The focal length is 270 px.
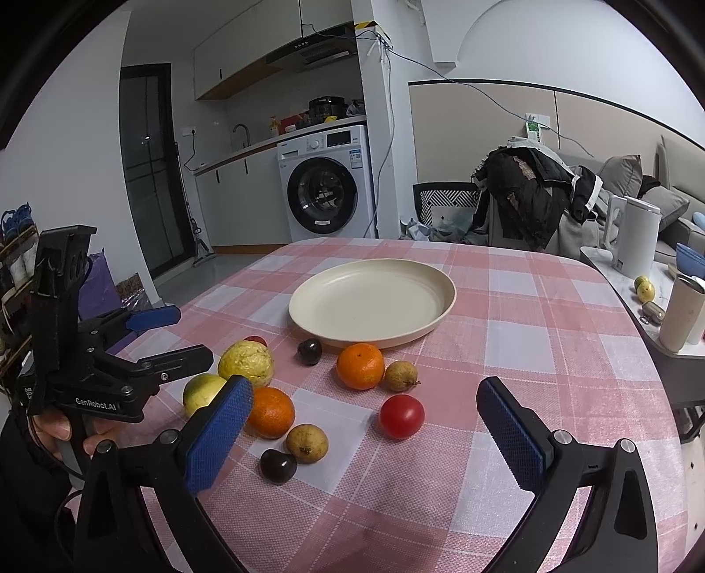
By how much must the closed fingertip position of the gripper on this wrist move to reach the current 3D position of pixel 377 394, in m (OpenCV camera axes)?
(0.009, 0.036, 0.084)

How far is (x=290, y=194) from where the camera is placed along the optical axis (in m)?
1.555

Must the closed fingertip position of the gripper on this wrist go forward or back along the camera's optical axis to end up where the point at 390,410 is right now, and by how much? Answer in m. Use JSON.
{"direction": "forward", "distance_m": 0.039}

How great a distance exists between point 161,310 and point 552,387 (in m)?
0.368

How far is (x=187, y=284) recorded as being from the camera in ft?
6.021

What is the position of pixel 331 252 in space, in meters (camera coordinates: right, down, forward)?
(-0.068, -0.109, 0.544)

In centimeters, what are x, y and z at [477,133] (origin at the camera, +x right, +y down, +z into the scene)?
(74.5, -113.8, 141.4)

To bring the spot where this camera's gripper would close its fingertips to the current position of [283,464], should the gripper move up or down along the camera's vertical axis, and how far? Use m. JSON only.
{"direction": "down", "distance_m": 0.063}

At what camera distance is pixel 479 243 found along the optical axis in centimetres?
154.6

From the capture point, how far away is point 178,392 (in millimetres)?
225

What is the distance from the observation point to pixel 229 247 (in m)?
2.208

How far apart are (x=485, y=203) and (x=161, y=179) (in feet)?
8.323

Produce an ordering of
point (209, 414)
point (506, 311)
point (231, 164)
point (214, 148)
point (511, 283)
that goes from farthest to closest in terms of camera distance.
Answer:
point (214, 148), point (231, 164), point (511, 283), point (506, 311), point (209, 414)

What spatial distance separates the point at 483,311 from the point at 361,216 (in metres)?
1.303

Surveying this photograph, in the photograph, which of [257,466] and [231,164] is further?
[231,164]

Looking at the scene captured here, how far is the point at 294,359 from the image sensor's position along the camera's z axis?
265mm

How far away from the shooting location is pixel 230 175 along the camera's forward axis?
1.785m

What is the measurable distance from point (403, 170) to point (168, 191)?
6.599 feet

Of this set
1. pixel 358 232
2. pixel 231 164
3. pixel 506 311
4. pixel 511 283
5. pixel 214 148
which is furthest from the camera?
pixel 214 148

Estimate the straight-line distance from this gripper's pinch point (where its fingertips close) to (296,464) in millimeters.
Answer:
84

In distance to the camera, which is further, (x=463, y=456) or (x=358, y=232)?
(x=358, y=232)

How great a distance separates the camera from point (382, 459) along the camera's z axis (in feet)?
0.525

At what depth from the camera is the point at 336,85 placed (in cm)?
153.4

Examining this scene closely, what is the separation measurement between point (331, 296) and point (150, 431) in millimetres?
278

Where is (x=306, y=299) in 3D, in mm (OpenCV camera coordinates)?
(-76, -9, 345)

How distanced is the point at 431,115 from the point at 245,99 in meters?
1.741

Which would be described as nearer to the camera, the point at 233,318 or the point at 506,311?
the point at 506,311
